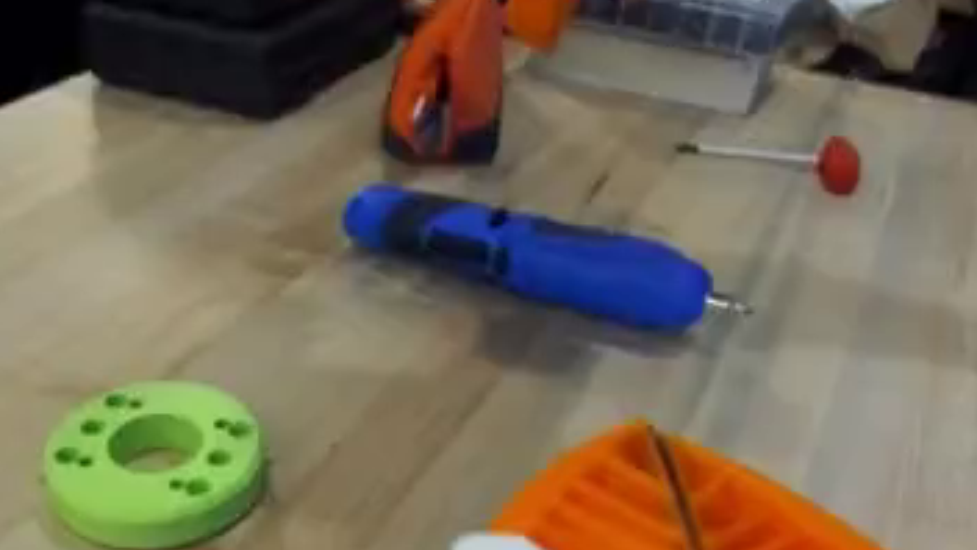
<question>will need to grip the blue screwdriver seen at (609, 273), how wide is it
(in centimetres)</question>
<answer>~4 centimetres</answer>
<question>Say how far the blue screwdriver seen at (609, 273) is from the lime-green round disc seen at (156, 445). (in centimetres)</question>
<answer>~24 centimetres</answer>
<question>Can you estimate how wide the lime-green round disc seen at (156, 445) actually is? (in centimetres)</question>
<answer>~9 centimetres</answer>
<question>Which sits further from the lens, the blue screwdriver seen at (609, 273) or the lime-green round disc seen at (156, 445)?</question>
<answer>The blue screwdriver</answer>
<question>In the real world, how long is the blue screwdriver seen at (609, 273)? (in centimetres)</question>
<answer>~23 centimetres</answer>
